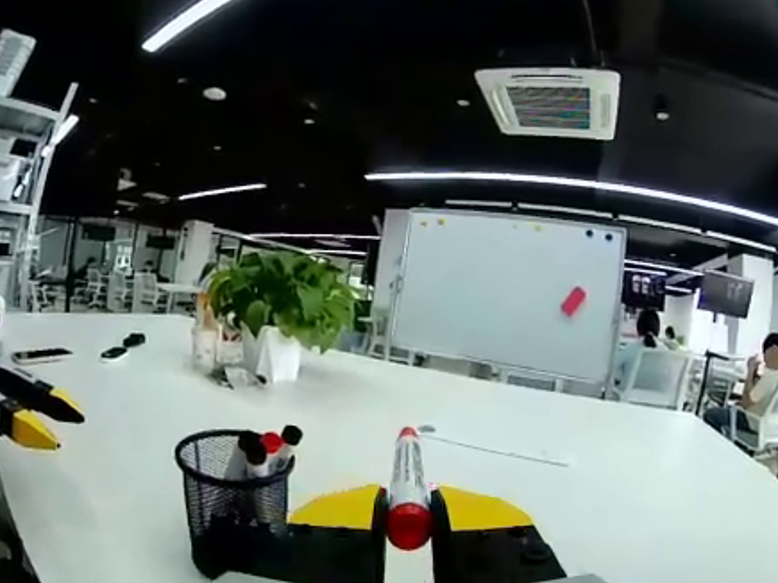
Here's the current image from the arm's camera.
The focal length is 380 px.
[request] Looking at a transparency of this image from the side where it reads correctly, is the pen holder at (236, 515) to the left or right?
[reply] Left.
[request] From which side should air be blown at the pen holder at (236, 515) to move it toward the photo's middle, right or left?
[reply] Left.
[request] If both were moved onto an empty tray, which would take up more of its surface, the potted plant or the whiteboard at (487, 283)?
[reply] The whiteboard.
